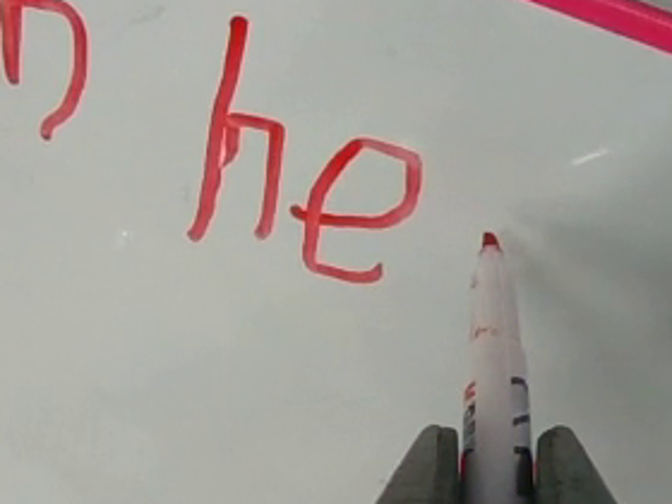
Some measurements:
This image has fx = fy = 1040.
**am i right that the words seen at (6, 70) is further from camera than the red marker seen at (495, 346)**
Yes.

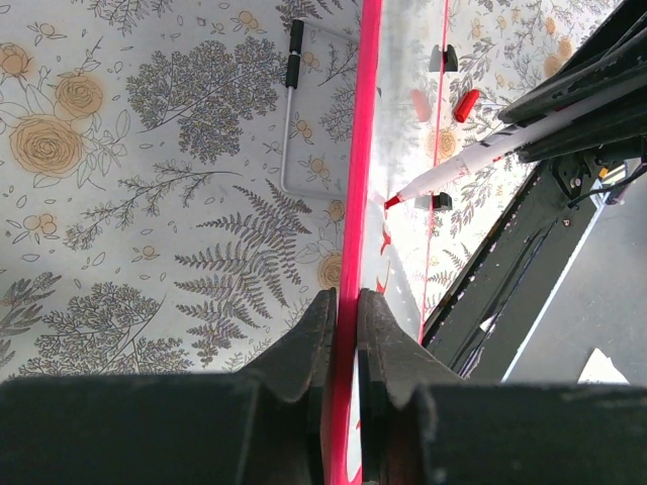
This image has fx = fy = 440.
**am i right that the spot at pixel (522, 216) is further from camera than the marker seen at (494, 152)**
Yes.

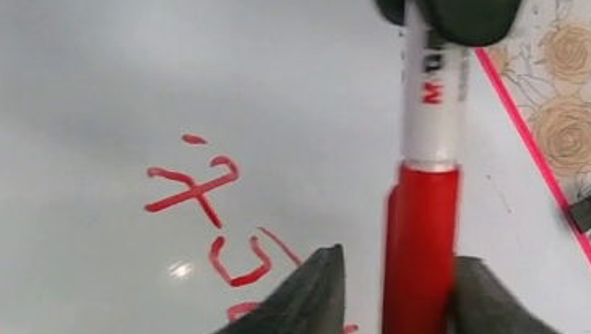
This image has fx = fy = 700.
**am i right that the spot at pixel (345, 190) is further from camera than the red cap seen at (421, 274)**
Yes.

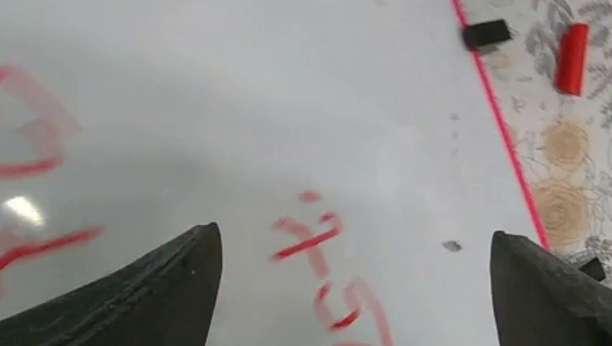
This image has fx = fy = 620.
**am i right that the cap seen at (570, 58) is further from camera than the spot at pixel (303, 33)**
Yes.

